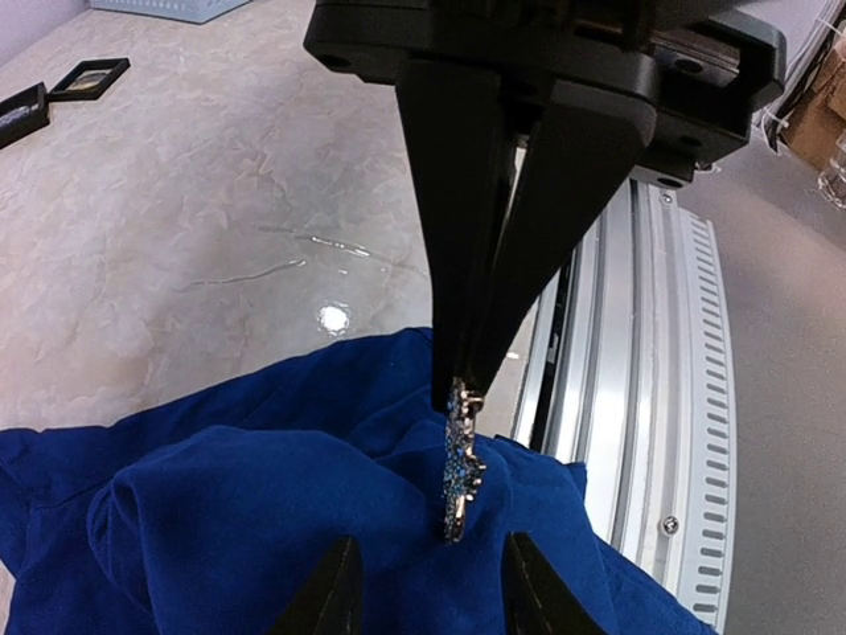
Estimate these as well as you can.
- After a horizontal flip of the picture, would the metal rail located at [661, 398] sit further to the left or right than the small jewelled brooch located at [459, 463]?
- Left.
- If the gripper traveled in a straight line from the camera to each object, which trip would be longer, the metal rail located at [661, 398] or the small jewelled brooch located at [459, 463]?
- The metal rail.
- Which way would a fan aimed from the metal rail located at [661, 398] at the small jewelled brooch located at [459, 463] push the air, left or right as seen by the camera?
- Left.
